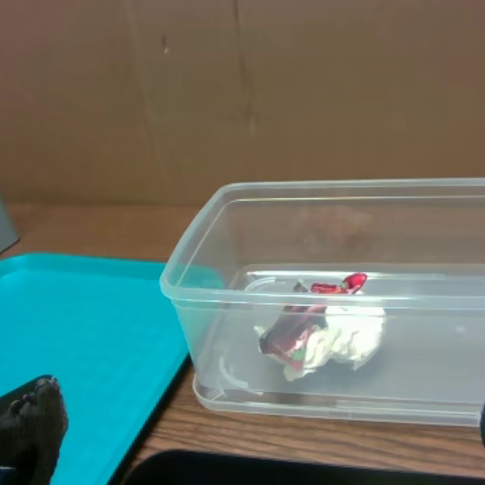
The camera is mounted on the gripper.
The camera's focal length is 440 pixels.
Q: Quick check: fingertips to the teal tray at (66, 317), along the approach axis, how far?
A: Approx. 11.5 in
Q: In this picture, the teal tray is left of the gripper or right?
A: Left
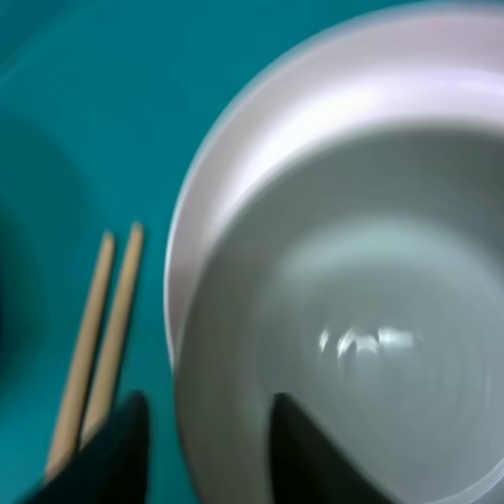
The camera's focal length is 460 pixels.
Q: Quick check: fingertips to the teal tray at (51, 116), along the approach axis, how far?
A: Approx. 4.5 in
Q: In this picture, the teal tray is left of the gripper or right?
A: Left
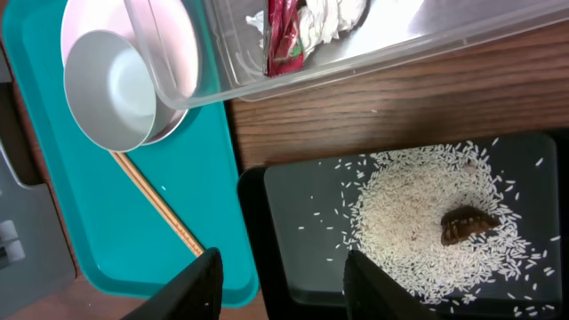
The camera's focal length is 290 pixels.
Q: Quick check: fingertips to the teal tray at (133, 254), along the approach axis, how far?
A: Approx. 9.7 in
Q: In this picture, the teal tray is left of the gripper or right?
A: Left
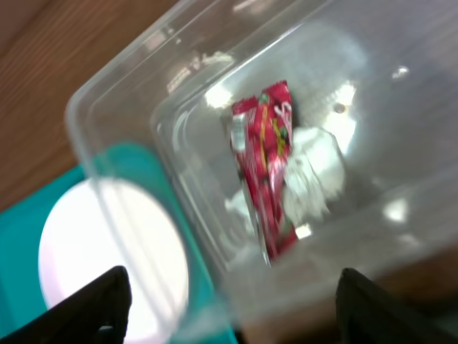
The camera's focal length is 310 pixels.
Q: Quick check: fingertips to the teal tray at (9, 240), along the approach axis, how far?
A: Approx. 9.8 in
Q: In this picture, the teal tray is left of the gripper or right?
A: Left
